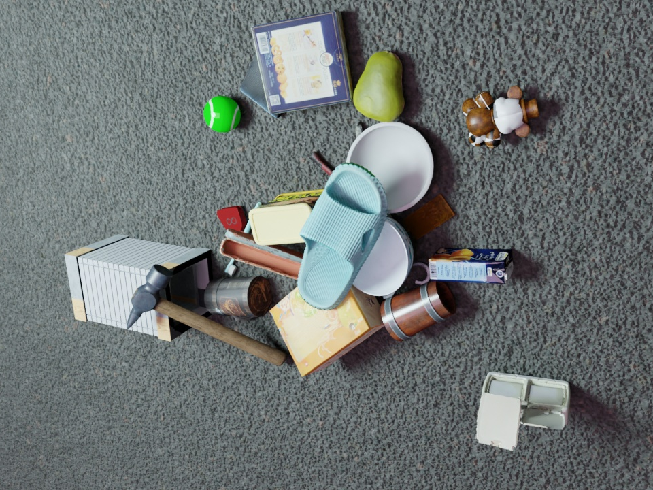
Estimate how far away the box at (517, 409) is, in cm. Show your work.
Endpoints: (477, 411), (568, 411)
Actual size ≈ 14.7 cm
Apparent size = 568 - 477 = 91 px
Focal length ≈ 620 px
Depth = focal length × actual size / apparent size = 620 × 14.7 / 91 = 100.2 cm
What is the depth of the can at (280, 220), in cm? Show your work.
Endpoints: (255, 242), (322, 190)
Actual size ≈ 15.2 cm
Apparent size = √((322 - 255)² + (242 - 190)²) = 85 px
Depth = focal length × actual size / apparent size = 620 × 15.2 / 85 = 110.9 cm
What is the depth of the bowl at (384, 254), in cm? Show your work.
Endpoints: (401, 225), (366, 294)
Actual size ≈ 13.2 cm
Apparent size = √((401 - 366)² + (294 - 225)²) = 77 px
Depth = focal length × actual size / apparent size = 620 × 13.2 / 77 = 106.3 cm
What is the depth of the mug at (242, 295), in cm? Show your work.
Endpoints: (203, 300), (272, 297)
Actual size ≈ 13.7 cm
Apparent size = √((272 - 203)² + (300 - 297)²) = 69 px
Depth = focal length × actual size / apparent size = 620 × 13.7 / 69 = 123.1 cm
